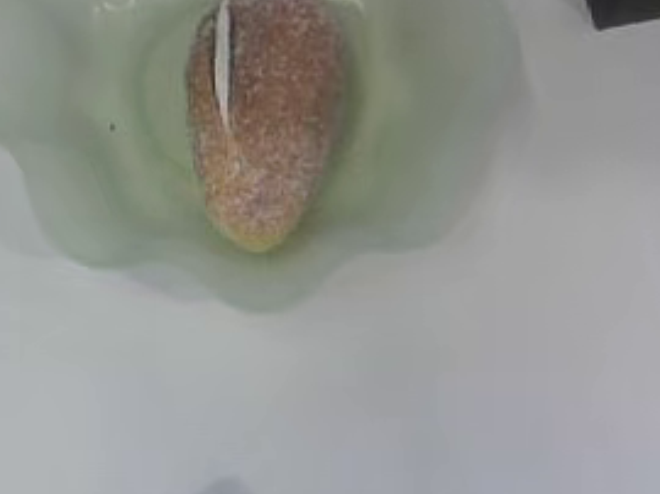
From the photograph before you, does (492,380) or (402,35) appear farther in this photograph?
(402,35)

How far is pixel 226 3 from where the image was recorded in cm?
48.2

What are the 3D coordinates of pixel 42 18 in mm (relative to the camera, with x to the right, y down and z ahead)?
(-116, -92, 500)

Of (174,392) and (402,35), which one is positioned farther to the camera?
(402,35)

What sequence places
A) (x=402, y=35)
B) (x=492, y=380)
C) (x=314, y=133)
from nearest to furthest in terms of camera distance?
(x=314, y=133)
(x=492, y=380)
(x=402, y=35)

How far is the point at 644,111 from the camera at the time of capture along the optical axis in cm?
53.5

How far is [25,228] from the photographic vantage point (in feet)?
1.646

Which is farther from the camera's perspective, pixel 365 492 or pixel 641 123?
pixel 641 123

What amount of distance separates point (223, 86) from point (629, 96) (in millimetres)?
191

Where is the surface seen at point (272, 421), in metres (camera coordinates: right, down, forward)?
(-0.023, 0.070, 0.481)

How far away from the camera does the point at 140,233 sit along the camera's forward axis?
0.490m

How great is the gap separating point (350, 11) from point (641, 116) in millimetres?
138

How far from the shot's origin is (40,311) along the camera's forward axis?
0.491 m

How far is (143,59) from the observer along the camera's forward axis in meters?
0.527

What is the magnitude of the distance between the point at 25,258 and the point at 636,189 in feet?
0.856

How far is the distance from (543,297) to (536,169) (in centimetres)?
5.8

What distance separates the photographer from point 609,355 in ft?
1.632

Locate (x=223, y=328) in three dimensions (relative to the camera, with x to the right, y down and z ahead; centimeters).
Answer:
(-4.3, 3.4, 49.2)

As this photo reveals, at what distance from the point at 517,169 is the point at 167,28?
0.164 m

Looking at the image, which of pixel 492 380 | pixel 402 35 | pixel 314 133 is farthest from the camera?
pixel 402 35

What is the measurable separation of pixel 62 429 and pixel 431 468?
5.76 inches

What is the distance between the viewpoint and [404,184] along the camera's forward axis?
1.670 ft

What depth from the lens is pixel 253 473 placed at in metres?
0.474
